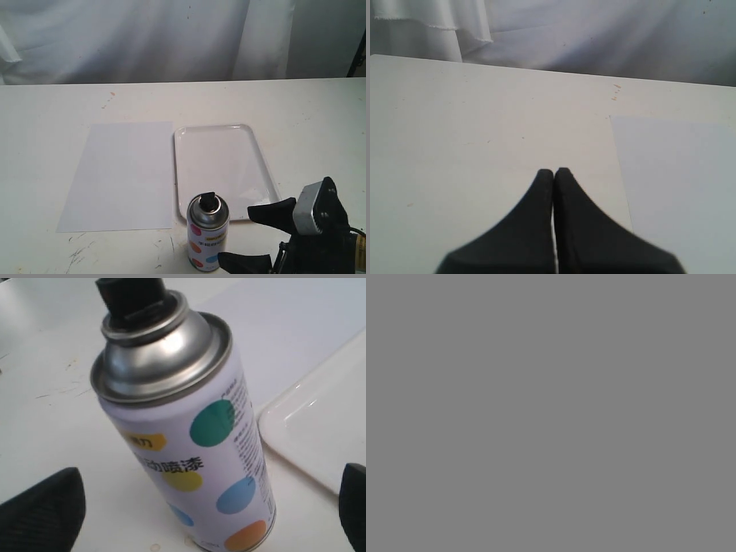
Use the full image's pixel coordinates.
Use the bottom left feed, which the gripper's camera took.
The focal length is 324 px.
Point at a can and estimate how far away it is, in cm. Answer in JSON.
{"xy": [193, 451], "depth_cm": 12.7}
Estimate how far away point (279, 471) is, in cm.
23.2
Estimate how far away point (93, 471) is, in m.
0.28
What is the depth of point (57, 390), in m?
0.38
